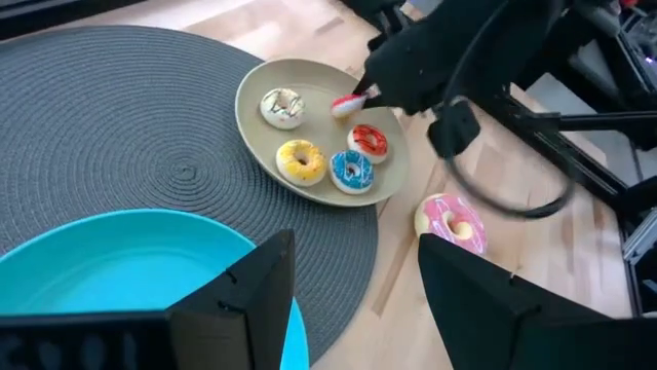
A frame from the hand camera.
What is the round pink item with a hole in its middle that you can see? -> A toy donut
The beige plate seen at (307, 98) — depth (cm)? -> 39.1
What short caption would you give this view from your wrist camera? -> Robot gripper handling toy donuts
i need the depth for the yellow donut seen at (301, 159)
Measure in cm. -> 31.9
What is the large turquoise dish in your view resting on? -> The round grey mat
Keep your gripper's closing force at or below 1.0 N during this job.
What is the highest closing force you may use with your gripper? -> 1.0 N
